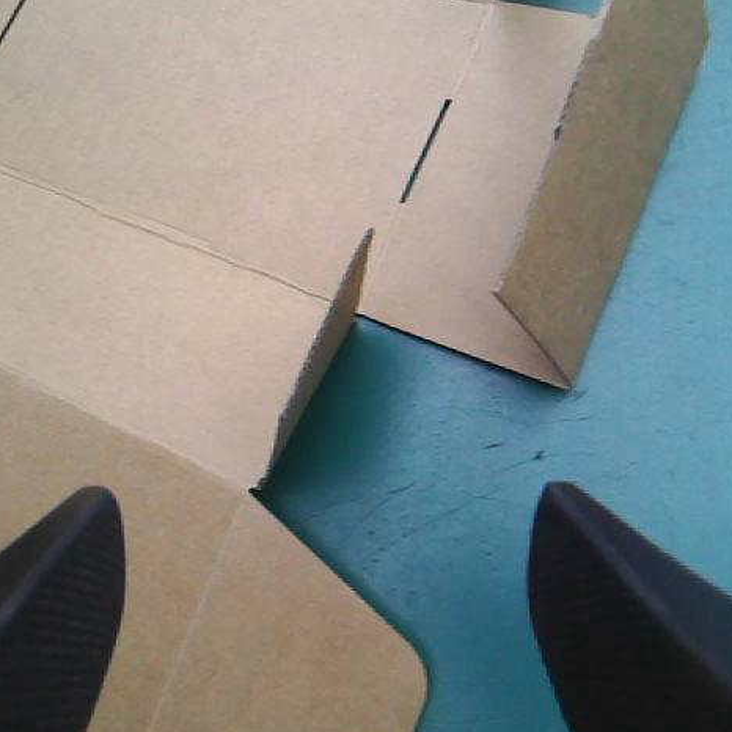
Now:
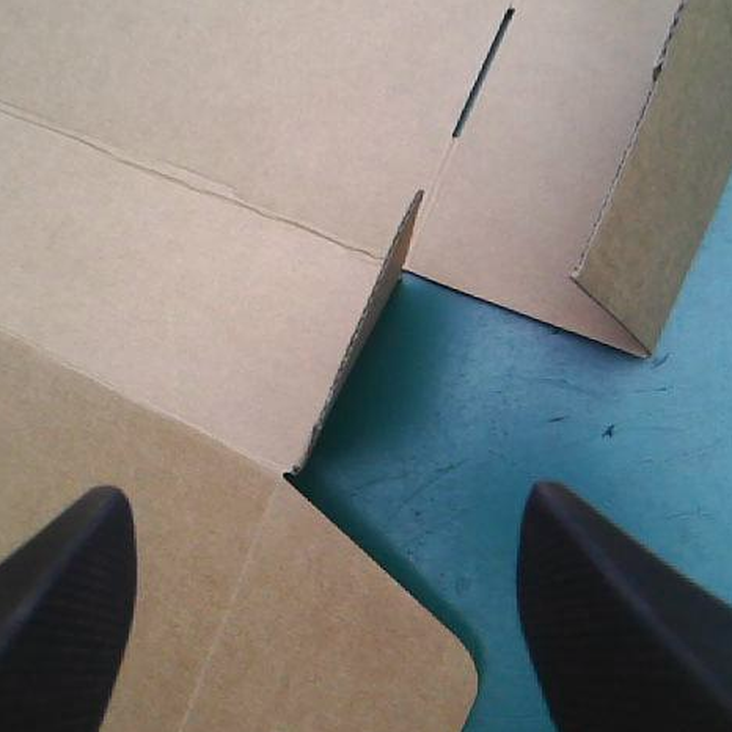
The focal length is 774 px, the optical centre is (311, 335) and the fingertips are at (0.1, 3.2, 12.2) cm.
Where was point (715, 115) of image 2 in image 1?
[612, 180]
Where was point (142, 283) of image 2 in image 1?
[122, 321]
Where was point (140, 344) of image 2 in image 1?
[118, 374]
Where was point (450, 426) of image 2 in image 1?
[399, 452]
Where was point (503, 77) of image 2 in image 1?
[442, 155]
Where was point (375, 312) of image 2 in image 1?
[331, 344]
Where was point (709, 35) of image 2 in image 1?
[600, 110]
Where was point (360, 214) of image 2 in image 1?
[320, 265]
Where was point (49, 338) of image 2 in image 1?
[34, 368]
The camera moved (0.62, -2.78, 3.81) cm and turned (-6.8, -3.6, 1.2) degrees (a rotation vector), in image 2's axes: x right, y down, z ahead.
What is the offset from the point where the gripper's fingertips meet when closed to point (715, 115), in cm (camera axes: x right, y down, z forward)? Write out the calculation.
In image 1: (612, 180)
Lens distortion: small
With the camera's turn undone = (612, 180) rotated by (6.8, 3.6, -1.2) degrees = (676, 69)
Parallax in y = 69 - 115 = -46 px
Pixels from centre = 69 - 335 = -266 px
Depth = (focal length × move down - pixels from centre × move ahead) / parallax = (774 × (-2.78) - (-266) × 3.81) / (-46) = (-2151.72 - (-1013.46)) / (-46) = -1138.26 / (-46) = 24.7 cm
Right of the camera ≈ 12.7 cm
Down from the camera ≈ -7.0 cm
Offset = (right, down, depth) - fingertips = (12.7, -7.0, 24.7) - (0.1, 3.2, 12.2) = (12.6, -10.2, 12.5) cm
Is that point where the fingertips would close? no
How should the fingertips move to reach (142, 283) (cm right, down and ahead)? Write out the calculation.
In image 1: (122, 321)
Lens distortion: small
With the camera's turn undone = (122, 321) rotated by (6.8, 3.6, -1.2) degrees = (170, 233)
Parallax in y = 233 - 283 = -50 px
Pixels from centre = 233 - 335 = -102 px
Depth = (focal length × move down - pixels from centre × move ahead) / parallax = (774 × (-2.78) - (-102) × 3.81) / (-50) = (-2151.72 - (-388.62)) / (-50) = -1763.1 / (-50) = 35.3 cm
Right of the camera = (x - centre x) × depth / focal length = (142 - 311) × 35.3 / 774 = -7.7 cm
Down from the camera = (y - centre y) × depth / focal length = (283 - 335) × 35.3 / 774 = -2.4 cm
Offset = (right, down, depth) - fingertips = (-7.7, -2.4, 35.3) - (0.1, 3.2, 12.2) = (-7.8, -5.6, 23.1) cm
Is that point where the fingertips would close? no
